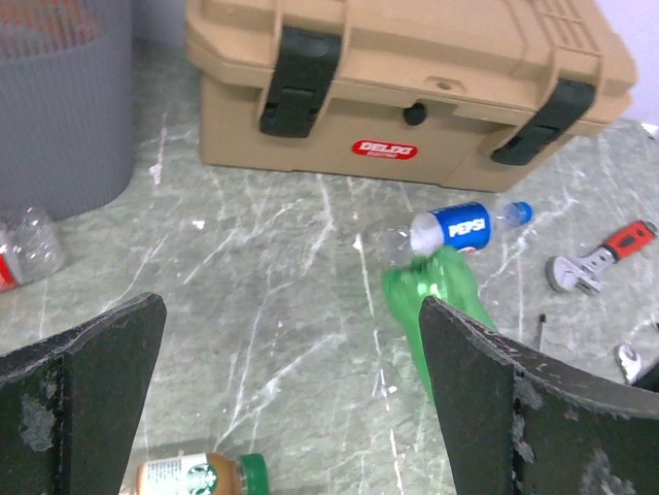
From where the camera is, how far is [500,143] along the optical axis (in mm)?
475

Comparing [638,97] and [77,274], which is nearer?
[77,274]

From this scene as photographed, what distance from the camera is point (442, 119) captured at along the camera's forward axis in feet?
1.519

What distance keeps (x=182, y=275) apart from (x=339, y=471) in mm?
232

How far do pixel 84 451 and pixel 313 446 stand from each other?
0.330 metres

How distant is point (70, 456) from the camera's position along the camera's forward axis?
0.088 metres

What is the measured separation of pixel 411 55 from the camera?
0.388 meters

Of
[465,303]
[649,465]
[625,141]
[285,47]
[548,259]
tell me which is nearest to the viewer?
[649,465]

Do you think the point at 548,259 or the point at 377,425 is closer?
the point at 377,425

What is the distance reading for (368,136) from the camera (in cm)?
47.8

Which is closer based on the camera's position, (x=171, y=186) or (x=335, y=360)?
(x=335, y=360)

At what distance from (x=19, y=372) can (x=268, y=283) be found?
0.380m

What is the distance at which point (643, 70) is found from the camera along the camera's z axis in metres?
0.730

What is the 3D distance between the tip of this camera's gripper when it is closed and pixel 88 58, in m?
0.251

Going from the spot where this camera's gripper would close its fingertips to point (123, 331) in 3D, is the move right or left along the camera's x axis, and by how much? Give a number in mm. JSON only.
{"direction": "left", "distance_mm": 41}

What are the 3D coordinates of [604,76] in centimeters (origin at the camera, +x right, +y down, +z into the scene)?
(26.0, -16.1, 43.0)

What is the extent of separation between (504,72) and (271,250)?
0.283m

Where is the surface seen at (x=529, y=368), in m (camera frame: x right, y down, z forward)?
(0.038, 0.023, 0.087)

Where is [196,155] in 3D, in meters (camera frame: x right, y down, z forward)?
(-0.153, -0.105, 0.502)

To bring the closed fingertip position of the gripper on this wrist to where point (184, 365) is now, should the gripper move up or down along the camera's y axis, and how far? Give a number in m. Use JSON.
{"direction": "down", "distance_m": 0.088}

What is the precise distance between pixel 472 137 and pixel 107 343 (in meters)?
0.468

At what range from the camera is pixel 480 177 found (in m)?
0.575

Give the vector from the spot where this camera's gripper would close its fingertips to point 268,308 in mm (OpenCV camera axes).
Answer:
(-49, 43, 294)

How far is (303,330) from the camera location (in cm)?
44.3

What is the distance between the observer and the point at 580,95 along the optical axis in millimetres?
426

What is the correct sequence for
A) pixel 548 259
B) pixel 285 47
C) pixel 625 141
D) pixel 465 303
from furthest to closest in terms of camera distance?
pixel 625 141, pixel 548 259, pixel 285 47, pixel 465 303

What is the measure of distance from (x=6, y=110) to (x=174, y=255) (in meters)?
0.194
